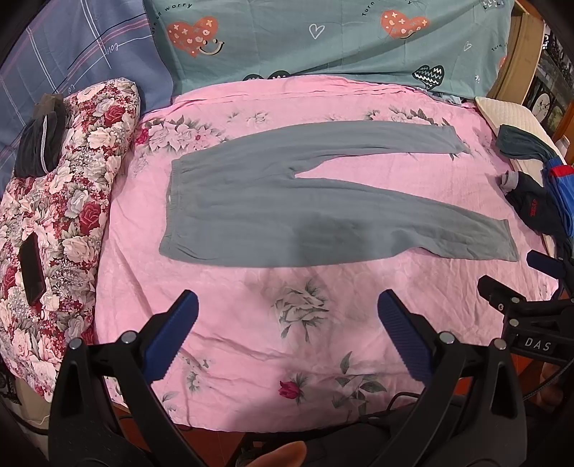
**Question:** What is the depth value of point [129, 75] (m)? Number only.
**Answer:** 0.405

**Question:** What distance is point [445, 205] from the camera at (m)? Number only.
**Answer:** 0.359

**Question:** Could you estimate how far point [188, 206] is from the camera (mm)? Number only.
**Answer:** 371

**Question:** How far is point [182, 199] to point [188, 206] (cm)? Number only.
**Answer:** 2.5

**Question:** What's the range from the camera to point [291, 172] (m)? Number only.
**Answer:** 0.404

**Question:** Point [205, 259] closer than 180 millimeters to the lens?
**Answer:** no

